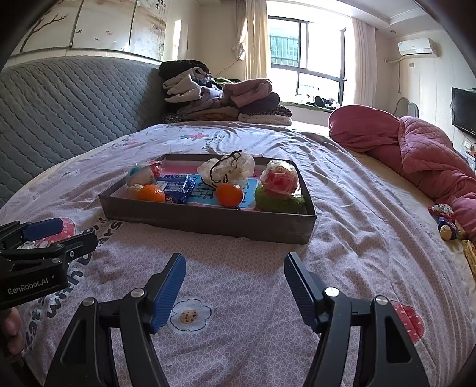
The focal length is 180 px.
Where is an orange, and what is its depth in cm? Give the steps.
Position in the image: (228, 194)
Edge pixels: (215, 191), (243, 198)
Size in pixels = sqrt((243 - 215)^2 + (198 - 191)^2) = 29 px
Actual size: about 3.8 cm
Depth = focal length * actual size / size in pixels = 180 * 3.8 / 29 = 23.6 cm
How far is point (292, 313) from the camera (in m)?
0.122
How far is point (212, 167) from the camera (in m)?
0.257
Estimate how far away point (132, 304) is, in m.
0.062
